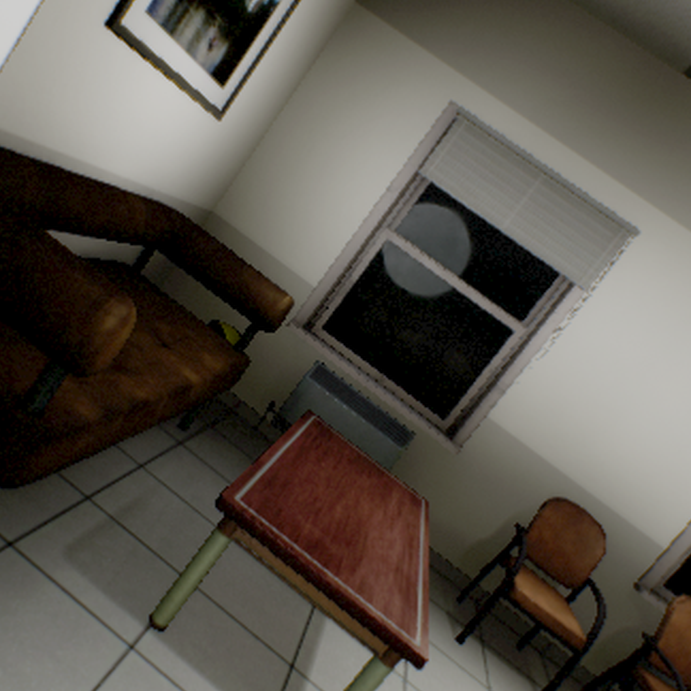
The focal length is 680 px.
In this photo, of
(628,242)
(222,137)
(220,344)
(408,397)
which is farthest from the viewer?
(408,397)

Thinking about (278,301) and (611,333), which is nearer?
(278,301)

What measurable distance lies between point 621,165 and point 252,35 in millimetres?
2323

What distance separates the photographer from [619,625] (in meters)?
4.39

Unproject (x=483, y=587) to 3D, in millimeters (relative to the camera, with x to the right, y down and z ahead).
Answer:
(869, 1552, 4476)

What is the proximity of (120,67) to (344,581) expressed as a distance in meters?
2.06

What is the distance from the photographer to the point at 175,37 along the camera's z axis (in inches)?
109

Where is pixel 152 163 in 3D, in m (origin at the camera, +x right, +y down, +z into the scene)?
(-0.97, -0.91, 3.32)

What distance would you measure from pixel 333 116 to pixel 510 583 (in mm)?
2972

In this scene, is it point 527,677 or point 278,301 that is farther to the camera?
point 527,677

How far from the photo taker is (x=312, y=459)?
2.99 metres

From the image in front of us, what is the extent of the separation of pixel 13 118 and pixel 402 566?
6.93 ft

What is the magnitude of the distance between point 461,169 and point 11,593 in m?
3.39

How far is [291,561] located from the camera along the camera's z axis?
2.09 metres

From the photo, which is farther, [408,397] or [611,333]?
[408,397]

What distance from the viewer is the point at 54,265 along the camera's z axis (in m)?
1.62

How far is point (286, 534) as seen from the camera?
217cm

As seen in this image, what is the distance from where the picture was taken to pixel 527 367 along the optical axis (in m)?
4.34

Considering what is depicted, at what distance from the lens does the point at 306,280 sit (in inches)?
176

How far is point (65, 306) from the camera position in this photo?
1611 mm

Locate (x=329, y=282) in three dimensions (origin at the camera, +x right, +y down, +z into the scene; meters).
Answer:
(-0.12, -0.41, 4.42)

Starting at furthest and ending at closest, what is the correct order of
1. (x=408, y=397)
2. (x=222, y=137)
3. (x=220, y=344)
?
(x=408, y=397) → (x=222, y=137) → (x=220, y=344)

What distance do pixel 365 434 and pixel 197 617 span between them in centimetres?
208
